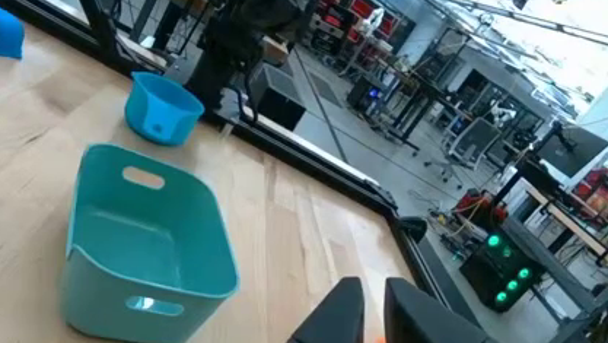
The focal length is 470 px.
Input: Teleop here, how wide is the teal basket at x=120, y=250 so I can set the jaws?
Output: Approx. 12.2 centimetres
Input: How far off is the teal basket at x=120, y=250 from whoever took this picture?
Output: Approx. 36.1 centimetres
